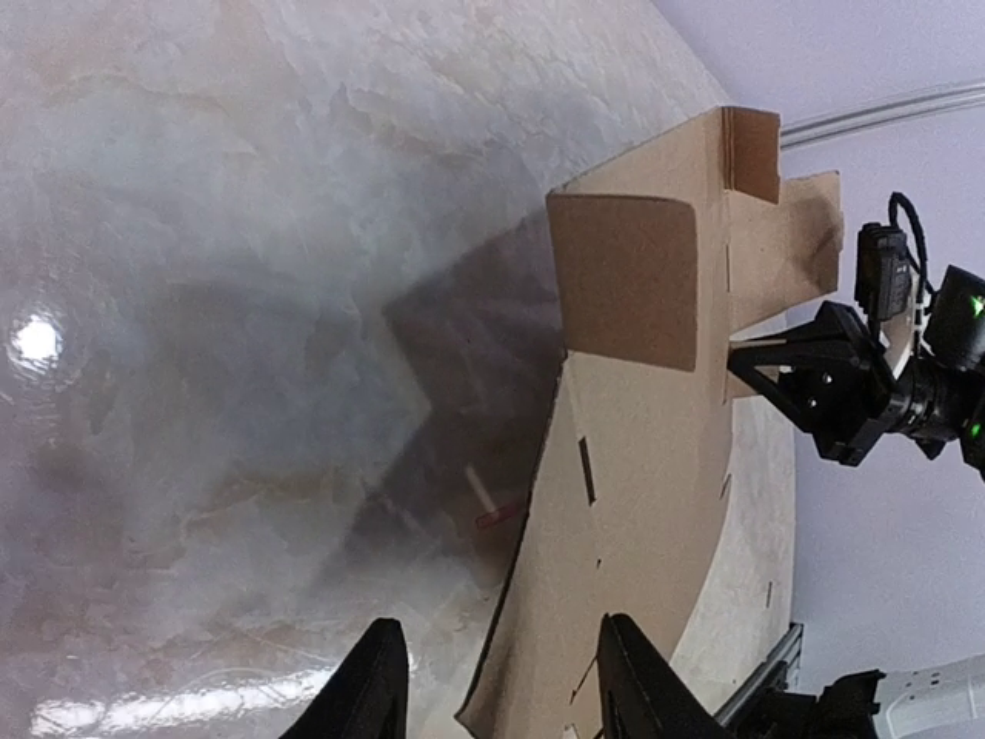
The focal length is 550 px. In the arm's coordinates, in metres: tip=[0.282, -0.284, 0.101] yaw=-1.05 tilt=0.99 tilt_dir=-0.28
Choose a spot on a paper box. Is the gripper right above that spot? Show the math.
Paper box: at (685, 245)
Going straight down, the gripper lands at: (281, 567)
Offset right in the picture ≈ 0.038 m
Offset up in the picture ≈ 0.083 m
Picture right, in the arm's axes = (cos(yaw), sin(yaw)) = (cos(-1.05), sin(-1.05)) = (0.498, -0.867)
Picture up, in the arm's axes = (-sin(yaw), cos(yaw)) = (0.867, 0.498)
Move = offset right · picture right + offset up · picture up = 0.038 · (0.498, -0.867) + 0.083 · (0.867, 0.498) = (0.091, 0.008) m
Target = tip + move = (0.282, -0.284) + (0.091, 0.008) = (0.373, -0.276) m
Distance to move = √(0.091² + 0.008²) = 0.091 m
Lined up (within 0.02 m)? 0.091 ≥ 0.02, so no
